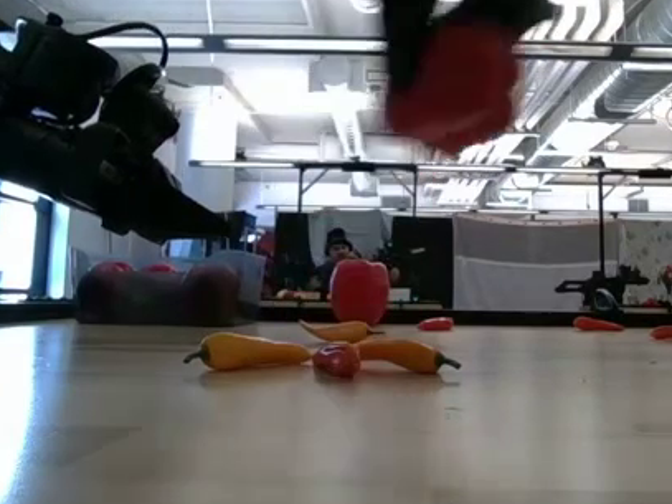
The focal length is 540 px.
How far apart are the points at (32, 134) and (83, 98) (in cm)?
5.3
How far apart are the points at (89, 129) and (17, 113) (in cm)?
13.1
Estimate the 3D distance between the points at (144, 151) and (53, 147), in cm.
6.7
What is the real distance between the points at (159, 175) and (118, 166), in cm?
3.3
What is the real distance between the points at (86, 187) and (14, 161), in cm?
11.5
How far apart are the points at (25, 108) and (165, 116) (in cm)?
12.0
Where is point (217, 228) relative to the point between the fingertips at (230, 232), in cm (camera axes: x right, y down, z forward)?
-0.9, -0.3, -0.7
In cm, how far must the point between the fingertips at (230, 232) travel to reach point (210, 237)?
1.6
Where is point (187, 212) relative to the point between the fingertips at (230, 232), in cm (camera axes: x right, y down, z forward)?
-3.0, -1.6, -1.4
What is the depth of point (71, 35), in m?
0.440
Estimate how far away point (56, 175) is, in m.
0.349
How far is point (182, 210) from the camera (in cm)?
43.2
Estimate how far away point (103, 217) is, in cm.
43.0
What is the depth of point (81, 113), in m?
0.455
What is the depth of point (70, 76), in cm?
43.8
